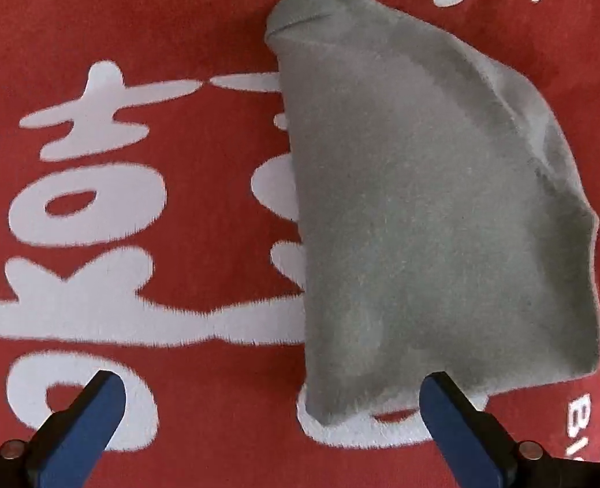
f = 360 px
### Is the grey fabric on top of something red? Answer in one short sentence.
Yes, the grey fabric lies on a red surface.

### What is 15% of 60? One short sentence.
15% of 60 is 9.

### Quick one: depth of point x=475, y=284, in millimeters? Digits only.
171

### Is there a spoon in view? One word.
No

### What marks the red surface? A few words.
Large white lettering

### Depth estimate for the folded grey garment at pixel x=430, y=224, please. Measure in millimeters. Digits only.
171

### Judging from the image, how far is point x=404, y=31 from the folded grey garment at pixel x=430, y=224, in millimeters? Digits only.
166

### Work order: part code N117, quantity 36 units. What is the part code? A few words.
Part code N117

